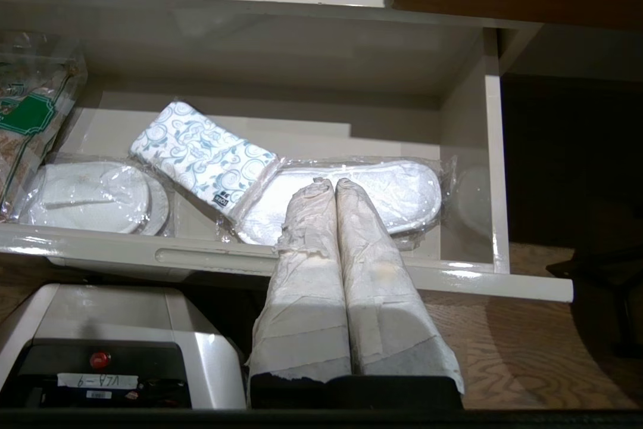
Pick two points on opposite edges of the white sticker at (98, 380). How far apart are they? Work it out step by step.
Physical size: about 12.6 cm
Edges: (57, 379), (136, 382)
Size in the image = sqrt((136 - 57)^2 + (382 - 379)^2) = 79 px
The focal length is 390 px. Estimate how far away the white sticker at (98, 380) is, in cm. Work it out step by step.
Depth = focal length * physical size / size in the image = 390 * 12.6 / 79 = 62.2 cm
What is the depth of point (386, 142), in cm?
54.8
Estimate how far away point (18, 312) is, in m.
0.635
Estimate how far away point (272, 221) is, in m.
0.482
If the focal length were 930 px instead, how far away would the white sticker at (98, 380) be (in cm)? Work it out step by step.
Depth = focal length * physical size / size in the image = 930 * 12.6 / 79 = 148.3 cm
